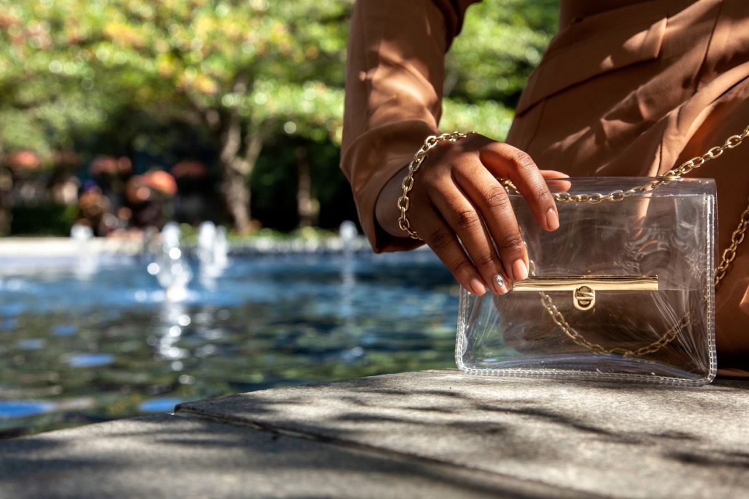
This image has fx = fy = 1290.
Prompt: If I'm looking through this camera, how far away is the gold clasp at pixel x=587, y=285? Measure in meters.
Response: 0.950 m

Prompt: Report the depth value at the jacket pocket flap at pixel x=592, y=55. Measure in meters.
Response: 1.007 m

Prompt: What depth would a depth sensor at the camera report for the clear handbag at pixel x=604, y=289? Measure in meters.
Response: 0.949 m

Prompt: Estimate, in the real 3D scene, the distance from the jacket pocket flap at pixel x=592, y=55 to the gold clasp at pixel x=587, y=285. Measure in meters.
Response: 0.188 m

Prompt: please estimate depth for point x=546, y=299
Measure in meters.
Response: 0.961 m

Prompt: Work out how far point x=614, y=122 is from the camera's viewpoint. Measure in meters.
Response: 0.985 m

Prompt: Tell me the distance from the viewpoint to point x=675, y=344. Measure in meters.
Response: 0.945 m

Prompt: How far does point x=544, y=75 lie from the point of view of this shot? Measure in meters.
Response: 1.032 m

